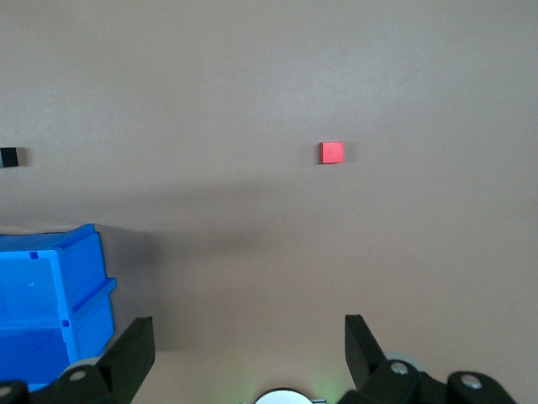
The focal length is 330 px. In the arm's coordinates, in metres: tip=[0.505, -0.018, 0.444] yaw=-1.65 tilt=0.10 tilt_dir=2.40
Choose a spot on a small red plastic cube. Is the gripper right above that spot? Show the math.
Small red plastic cube: pixel (333, 155)
Going straight down, the gripper lands at: (278, 187)
Offset right in the image: about 0.095 m
Offset up in the image: about 0.061 m
Image right, in the arm's axes = (cos(yaw), sin(yaw)) = (cos(-1.65), sin(-1.65)) = (-0.079, -0.997)
Image up, in the arm's axes = (-sin(yaw), cos(yaw)) = (0.997, -0.079)
Move = offset right * image right + offset up * image up = 0.095 * (-0.079, -0.997) + 0.061 * (0.997, -0.079) = (0.053, -0.100) m
Goal = tip + move = (0.505, -0.018) + (0.053, -0.100) = (0.558, -0.118) m
Length of the move = sqrt(0.053^2 + (-0.100)^2) = 0.113 m
Lined up (within 0.02 m)? 0.113 >= 0.02, so no
